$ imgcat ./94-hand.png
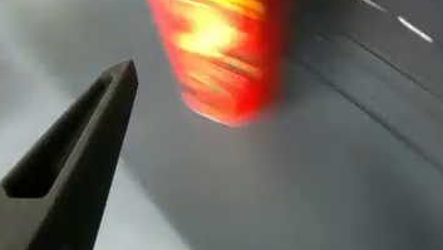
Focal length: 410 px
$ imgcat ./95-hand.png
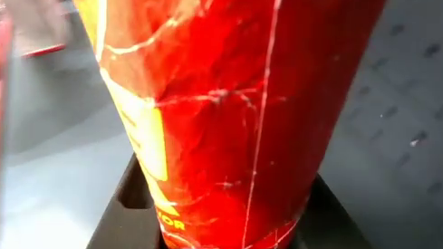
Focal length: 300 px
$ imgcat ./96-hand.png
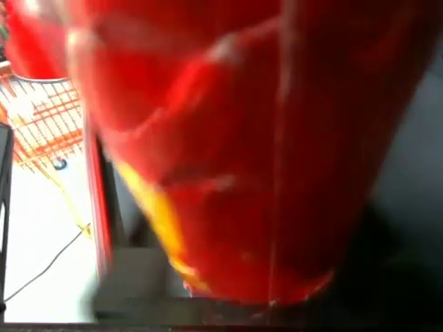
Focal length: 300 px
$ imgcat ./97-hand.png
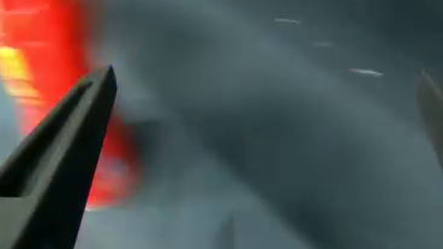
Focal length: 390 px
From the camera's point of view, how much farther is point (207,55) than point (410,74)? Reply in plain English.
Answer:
Depth difference is 2.1 inches.
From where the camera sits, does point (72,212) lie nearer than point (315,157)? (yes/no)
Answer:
yes
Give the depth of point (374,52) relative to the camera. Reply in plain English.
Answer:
Estimated at 14.0 inches.
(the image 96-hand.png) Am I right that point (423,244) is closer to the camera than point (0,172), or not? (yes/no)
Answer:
yes
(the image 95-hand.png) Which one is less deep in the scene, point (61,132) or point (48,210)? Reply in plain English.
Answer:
Point (48,210) sits closer.
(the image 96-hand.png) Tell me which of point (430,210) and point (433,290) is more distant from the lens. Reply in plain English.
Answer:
My answer is point (430,210).
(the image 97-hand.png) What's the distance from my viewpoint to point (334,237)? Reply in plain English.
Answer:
It's roughly 10.8 inches from the lens.
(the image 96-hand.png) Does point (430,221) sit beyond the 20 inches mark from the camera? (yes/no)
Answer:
no
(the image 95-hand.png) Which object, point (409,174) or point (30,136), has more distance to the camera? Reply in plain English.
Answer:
Point (30,136) sits farther back.
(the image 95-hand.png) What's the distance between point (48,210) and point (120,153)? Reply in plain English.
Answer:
That's roughly 2.8 inches.
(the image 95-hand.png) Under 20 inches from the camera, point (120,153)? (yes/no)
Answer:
yes
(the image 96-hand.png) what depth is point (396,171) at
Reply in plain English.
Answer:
8.6 inches.
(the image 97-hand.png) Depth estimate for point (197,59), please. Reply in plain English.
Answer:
Around 15.6 inches.
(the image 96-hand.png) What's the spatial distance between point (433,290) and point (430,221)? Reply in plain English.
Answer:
1.8 inches
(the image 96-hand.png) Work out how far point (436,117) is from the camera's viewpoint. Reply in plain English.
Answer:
Somewhere near 9.6 inches.
